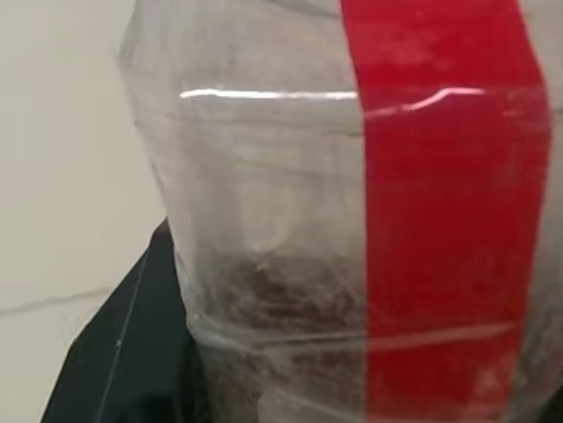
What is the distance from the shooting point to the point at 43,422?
0.203ft

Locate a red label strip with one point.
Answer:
(441, 206)

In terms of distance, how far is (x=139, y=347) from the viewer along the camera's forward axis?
65mm

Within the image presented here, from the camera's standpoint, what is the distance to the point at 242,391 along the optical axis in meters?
0.06

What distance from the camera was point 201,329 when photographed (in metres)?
0.06

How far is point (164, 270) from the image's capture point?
0.07 metres
